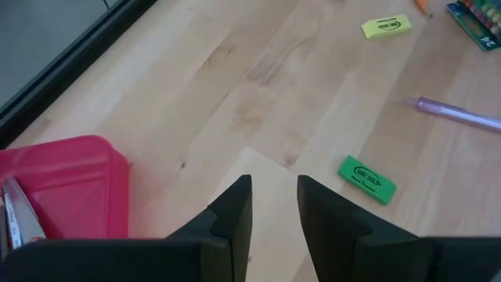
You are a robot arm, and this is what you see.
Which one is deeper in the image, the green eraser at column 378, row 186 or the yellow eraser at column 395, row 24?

The yellow eraser.

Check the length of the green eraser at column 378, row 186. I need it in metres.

0.047 m.

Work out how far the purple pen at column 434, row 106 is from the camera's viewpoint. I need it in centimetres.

23.9 cm.

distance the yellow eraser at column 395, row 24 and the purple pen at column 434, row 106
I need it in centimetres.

10.5 cm.

